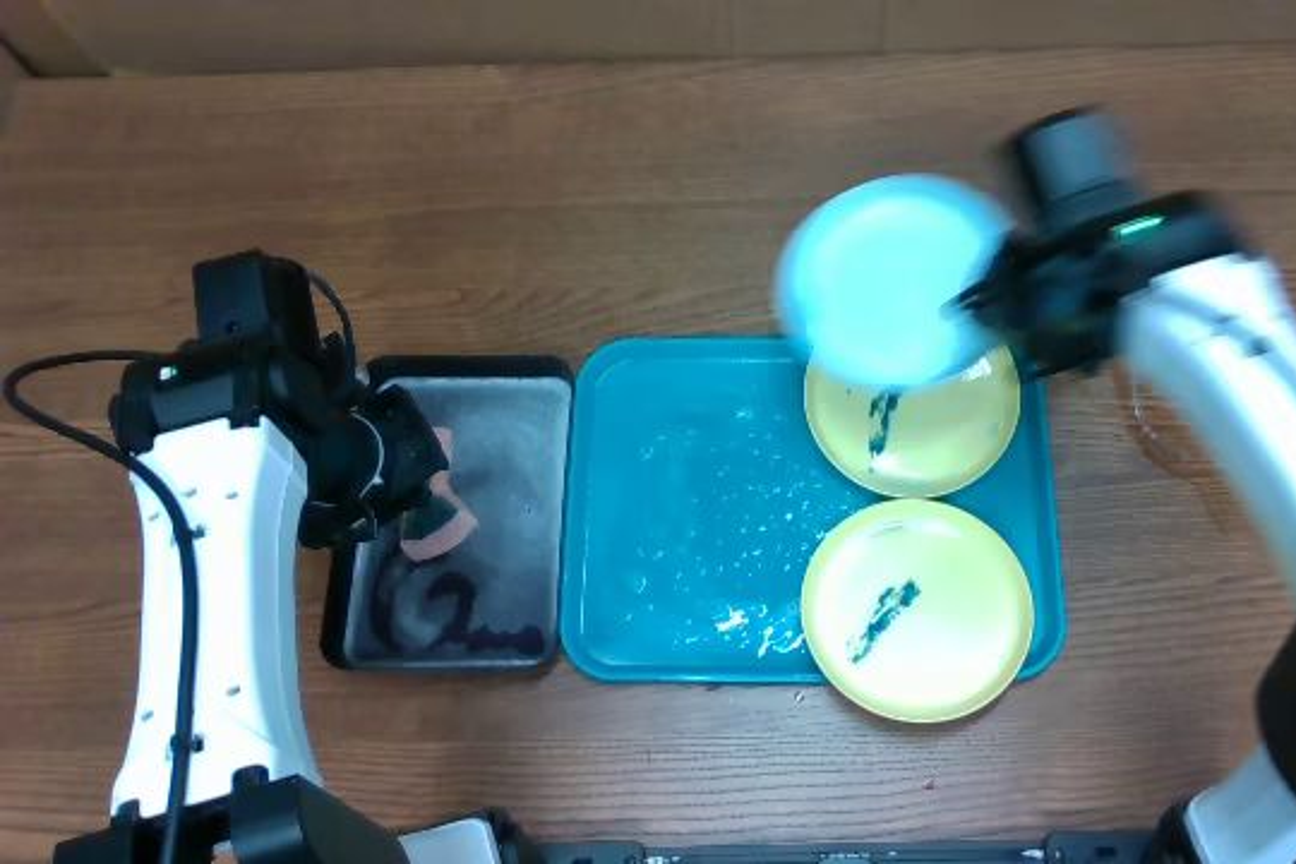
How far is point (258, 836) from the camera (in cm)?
39.2
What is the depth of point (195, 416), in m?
0.50
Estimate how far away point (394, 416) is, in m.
0.70
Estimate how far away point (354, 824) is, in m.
0.44
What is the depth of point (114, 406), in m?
0.53
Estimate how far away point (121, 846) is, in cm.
39.4
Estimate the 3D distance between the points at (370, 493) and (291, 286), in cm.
13.2
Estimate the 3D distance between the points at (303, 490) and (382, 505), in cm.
15.7
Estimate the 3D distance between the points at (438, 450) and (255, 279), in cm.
15.1
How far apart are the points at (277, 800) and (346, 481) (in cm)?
27.4
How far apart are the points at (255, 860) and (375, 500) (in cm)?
31.5
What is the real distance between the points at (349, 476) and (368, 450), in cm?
2.1
